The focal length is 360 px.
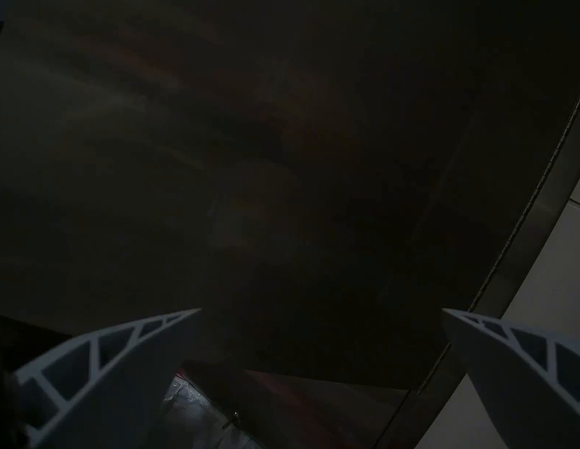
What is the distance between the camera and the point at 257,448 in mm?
524

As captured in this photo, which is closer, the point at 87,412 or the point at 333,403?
the point at 87,412

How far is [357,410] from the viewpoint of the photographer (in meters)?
0.441

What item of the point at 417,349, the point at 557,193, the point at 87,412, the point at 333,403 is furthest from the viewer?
the point at 333,403

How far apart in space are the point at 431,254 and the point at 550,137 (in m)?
0.145

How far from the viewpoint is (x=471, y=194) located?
0.937 feet

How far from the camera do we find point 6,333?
418mm

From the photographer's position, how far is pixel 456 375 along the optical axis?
31.2 centimetres

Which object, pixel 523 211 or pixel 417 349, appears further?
pixel 417 349

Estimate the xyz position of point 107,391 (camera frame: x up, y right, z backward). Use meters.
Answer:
(-0.036, -0.040, -0.074)

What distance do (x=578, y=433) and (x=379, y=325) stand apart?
272mm

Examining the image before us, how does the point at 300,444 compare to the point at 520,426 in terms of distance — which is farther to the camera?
the point at 300,444

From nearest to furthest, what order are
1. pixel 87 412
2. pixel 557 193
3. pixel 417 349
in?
pixel 87 412 → pixel 557 193 → pixel 417 349

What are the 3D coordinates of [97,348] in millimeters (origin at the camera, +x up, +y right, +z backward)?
(-29, -45, -81)

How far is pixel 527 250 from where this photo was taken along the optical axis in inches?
11.11

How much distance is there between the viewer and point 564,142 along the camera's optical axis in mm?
265

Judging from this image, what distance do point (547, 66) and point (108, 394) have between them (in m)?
0.355

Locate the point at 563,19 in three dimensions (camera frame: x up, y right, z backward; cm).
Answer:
(17.5, 22.8, -24.4)

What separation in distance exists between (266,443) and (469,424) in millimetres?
329

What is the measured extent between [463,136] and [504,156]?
42 millimetres

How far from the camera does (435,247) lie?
0.299 m

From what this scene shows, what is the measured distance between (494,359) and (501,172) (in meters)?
0.249

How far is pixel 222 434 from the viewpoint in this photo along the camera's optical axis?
0.550 m
